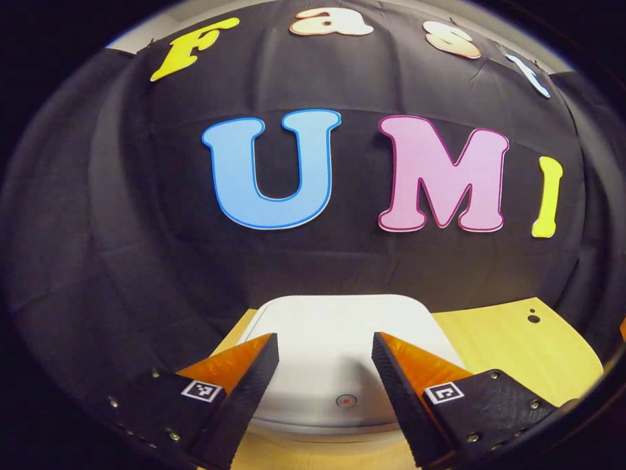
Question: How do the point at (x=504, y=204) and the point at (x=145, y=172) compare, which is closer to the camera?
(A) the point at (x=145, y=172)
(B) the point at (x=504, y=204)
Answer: B

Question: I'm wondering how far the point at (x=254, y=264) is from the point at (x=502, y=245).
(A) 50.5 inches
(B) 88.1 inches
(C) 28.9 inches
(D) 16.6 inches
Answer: C

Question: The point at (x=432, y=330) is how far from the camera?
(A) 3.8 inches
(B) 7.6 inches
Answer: B

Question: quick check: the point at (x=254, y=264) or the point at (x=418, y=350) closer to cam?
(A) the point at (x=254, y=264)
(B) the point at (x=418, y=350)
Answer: B

